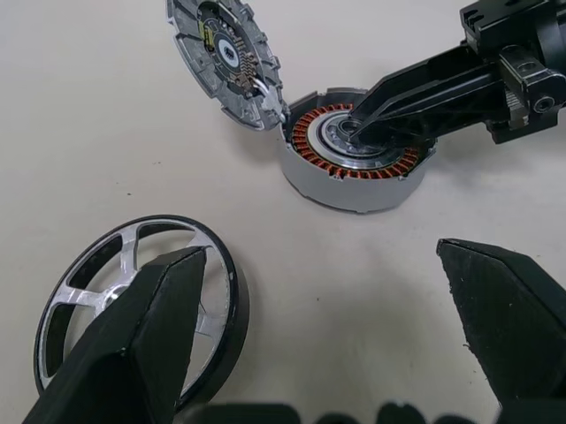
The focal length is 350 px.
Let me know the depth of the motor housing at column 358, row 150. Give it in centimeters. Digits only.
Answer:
18.2
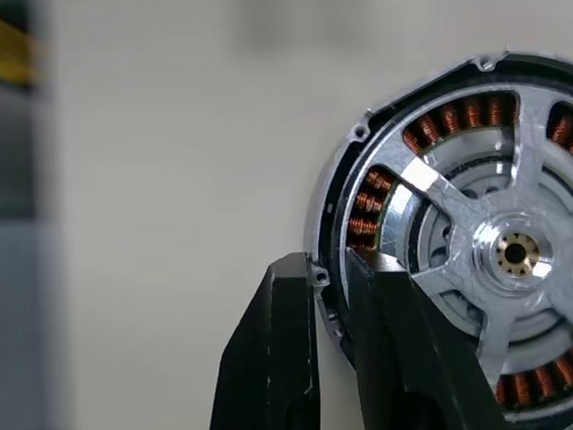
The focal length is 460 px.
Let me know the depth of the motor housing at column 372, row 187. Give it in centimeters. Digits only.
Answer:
13.1
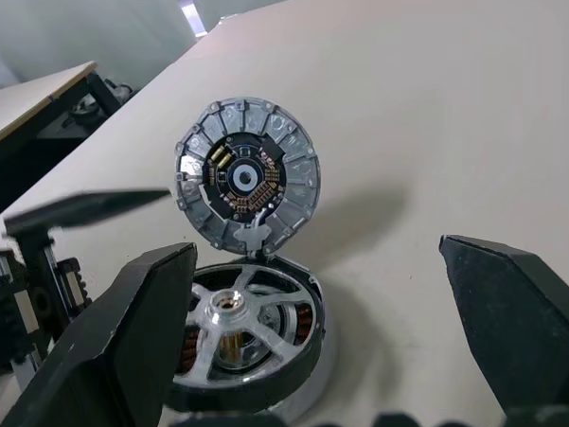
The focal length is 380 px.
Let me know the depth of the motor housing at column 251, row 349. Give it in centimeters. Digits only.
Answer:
16.7
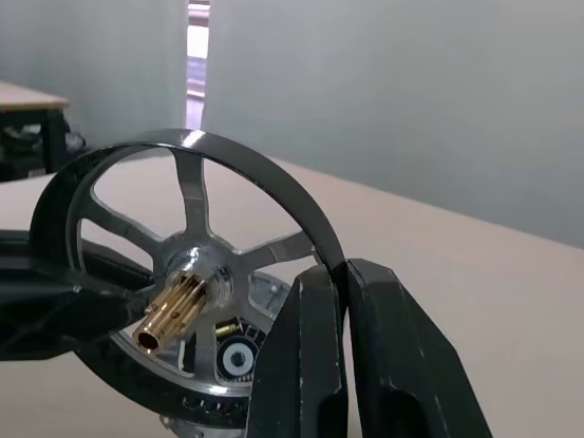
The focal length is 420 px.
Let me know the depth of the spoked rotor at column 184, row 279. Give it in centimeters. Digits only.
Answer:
11.6
